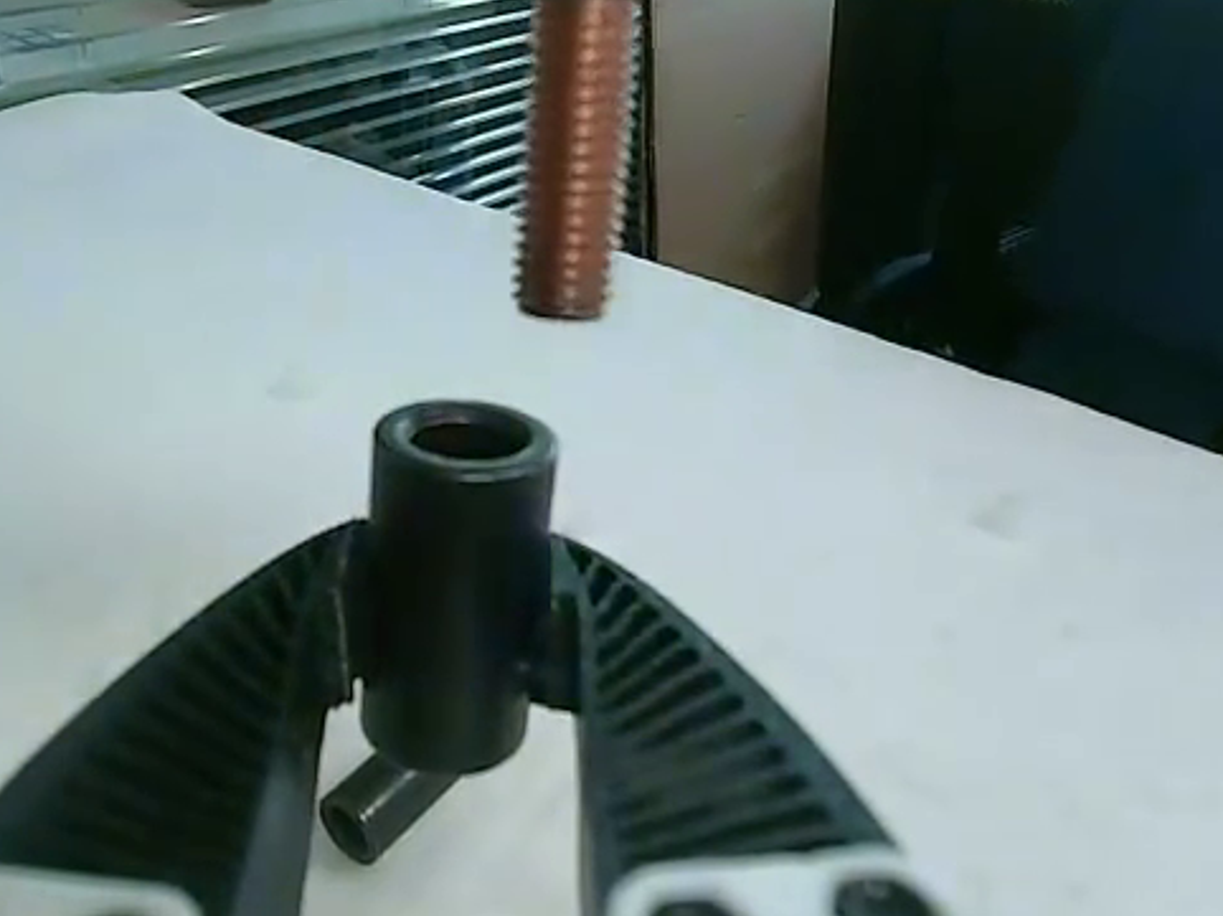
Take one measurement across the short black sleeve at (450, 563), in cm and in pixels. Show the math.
Actual size ≈ 4.3 cm
Endpoints: (438, 772), (461, 402)
Size in the image = √((461 − 438)² + (772 − 402)²) = 371 px
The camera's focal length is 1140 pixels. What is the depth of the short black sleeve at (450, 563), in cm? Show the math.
Distance from the camera = focal length × actual size ÷ size in the image = 1140 × 4.3 ÷ 371 = 13.2 cm
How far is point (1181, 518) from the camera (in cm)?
40.4
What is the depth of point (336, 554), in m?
0.128
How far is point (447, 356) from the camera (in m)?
0.486
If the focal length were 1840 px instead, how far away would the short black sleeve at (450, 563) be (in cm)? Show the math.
Distance from the camera = focal length × actual size ÷ size in the image = 1840 × 4.3 ÷ 371 = 21.3 cm
